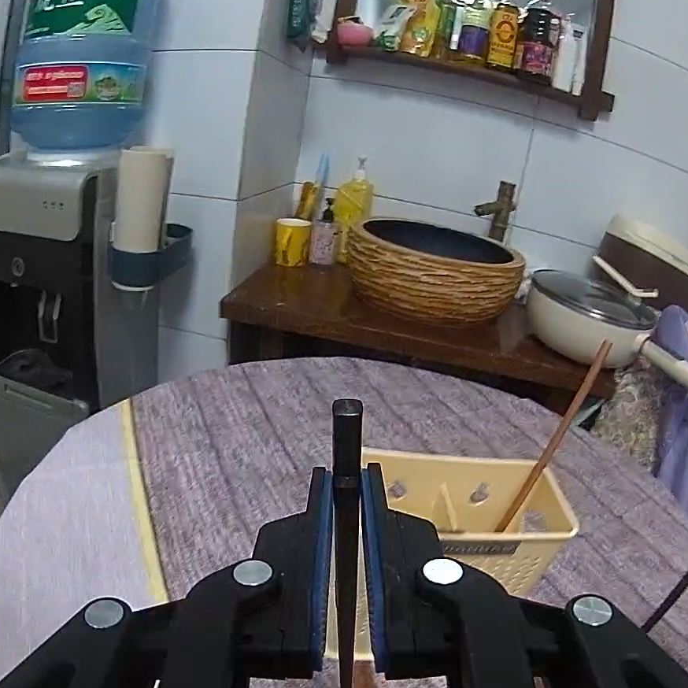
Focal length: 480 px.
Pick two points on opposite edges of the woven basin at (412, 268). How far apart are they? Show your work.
Actual size ≈ 34.0 cm
Opposite edges: (348, 253), (514, 293)
Apparent size = √((514 − 348)² + (293 − 253)²) = 171 px
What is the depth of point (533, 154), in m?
1.10
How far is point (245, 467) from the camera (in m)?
0.48
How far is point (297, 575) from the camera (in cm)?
8.0
